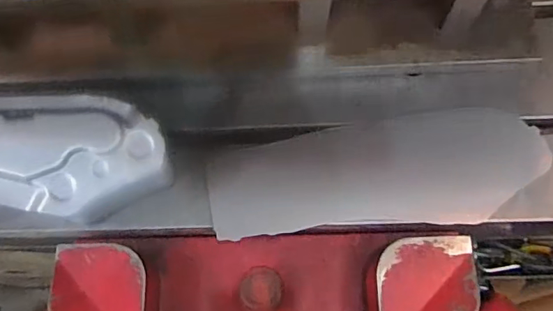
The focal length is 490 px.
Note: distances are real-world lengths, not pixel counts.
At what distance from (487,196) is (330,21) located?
314mm

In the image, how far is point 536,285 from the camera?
1572 mm

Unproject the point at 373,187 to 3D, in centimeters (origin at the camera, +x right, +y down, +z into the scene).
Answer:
(13.5, 4.5, 69.9)

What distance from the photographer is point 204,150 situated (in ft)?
2.261

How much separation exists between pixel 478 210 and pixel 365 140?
177 millimetres

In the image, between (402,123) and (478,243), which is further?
(478,243)

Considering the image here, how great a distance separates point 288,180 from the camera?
699 millimetres

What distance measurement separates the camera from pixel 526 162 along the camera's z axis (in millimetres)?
674

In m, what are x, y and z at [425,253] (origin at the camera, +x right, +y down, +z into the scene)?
(0.182, 0.121, 0.608)

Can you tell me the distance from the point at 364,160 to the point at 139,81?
343 mm

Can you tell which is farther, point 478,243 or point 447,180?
point 478,243

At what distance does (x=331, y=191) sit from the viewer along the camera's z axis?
0.698 metres

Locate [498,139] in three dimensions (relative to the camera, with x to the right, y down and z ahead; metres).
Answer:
(0.300, -0.020, 0.688)

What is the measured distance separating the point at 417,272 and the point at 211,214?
0.272 m

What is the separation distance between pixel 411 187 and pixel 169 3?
0.408 m

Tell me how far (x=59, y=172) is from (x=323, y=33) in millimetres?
383

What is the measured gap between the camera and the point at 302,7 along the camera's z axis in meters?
0.662

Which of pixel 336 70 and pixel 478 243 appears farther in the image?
pixel 478 243

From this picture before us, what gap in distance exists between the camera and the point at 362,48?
0.698 metres

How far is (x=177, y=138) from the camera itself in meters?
0.696

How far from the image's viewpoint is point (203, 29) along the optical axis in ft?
2.209
